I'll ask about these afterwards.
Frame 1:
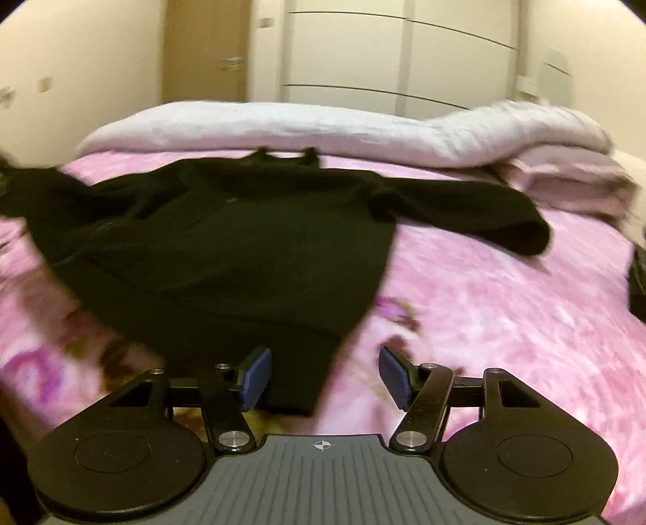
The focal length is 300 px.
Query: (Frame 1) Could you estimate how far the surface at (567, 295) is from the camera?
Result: Approximately 30.2 cm.
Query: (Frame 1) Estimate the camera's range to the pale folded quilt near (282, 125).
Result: Approximately 80.1 cm.
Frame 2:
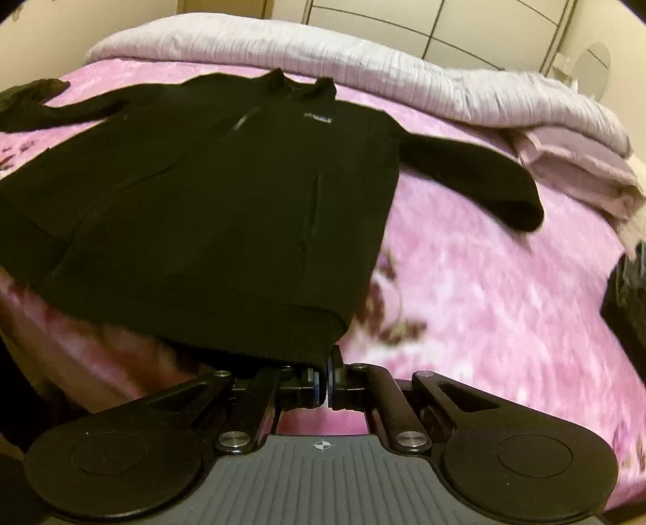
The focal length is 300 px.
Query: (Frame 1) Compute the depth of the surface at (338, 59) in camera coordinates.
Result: Approximately 170.2 cm.
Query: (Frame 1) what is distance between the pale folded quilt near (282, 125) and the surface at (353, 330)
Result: Approximately 74.6 cm.
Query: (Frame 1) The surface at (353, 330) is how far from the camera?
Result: Approximately 24.5 cm.
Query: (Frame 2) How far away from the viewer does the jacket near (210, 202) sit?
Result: Approximately 23.9 cm.
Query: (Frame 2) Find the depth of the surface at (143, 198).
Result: Approximately 21.9 cm.
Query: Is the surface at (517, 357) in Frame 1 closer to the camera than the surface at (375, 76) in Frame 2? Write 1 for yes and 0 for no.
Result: 1
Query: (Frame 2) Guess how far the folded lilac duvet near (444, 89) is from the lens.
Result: Approximately 64.7 cm.
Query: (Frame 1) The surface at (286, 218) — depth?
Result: Approximately 41.3 cm.
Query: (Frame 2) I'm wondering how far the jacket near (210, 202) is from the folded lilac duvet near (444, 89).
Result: Approximately 73.9 cm.
